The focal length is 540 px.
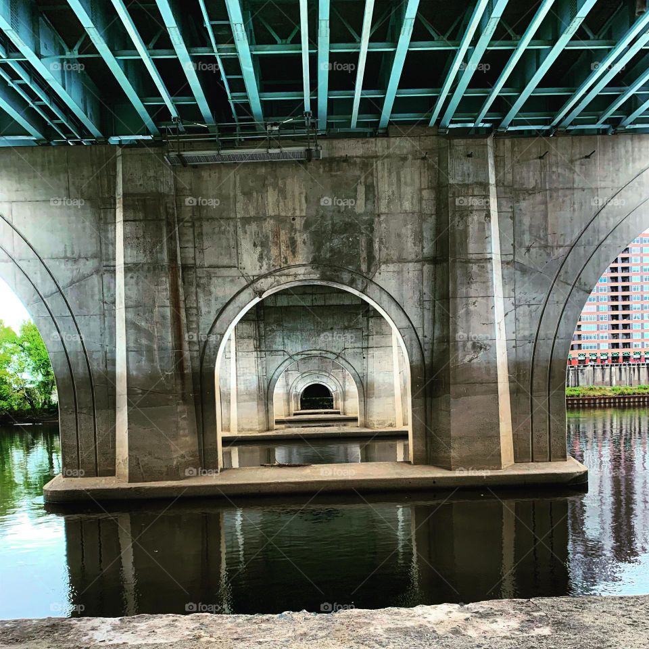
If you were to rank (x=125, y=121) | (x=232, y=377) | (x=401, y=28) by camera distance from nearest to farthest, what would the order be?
(x=401, y=28) → (x=125, y=121) → (x=232, y=377)

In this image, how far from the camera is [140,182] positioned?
12578mm

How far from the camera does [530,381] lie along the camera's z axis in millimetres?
13172

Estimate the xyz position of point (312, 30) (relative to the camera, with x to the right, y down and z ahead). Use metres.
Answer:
(-0.23, -5.71, 10.40)

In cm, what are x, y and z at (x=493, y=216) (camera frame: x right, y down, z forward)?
(402, -256, 1275)

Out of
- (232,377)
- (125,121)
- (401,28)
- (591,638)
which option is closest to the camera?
(591,638)

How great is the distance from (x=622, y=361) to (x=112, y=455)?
269 ft

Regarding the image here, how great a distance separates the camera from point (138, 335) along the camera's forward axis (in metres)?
12.5

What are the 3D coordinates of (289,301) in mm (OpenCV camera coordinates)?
(-1644, -1069, 25328)

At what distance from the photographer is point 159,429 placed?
12.4 metres

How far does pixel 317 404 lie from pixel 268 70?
4859cm

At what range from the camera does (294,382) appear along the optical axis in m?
37.1

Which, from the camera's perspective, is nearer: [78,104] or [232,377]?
[78,104]

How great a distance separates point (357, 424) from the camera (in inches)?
1051

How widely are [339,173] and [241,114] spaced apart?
10.1 ft

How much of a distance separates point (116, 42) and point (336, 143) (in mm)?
5261

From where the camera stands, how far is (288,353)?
25.9m

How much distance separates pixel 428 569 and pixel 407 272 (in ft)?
23.2

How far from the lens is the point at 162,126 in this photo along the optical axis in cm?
1269

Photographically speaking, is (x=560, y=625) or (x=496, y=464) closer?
(x=560, y=625)

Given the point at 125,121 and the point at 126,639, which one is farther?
the point at 125,121

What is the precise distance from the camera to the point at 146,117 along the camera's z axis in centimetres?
1195

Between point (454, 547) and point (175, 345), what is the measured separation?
24.9 feet
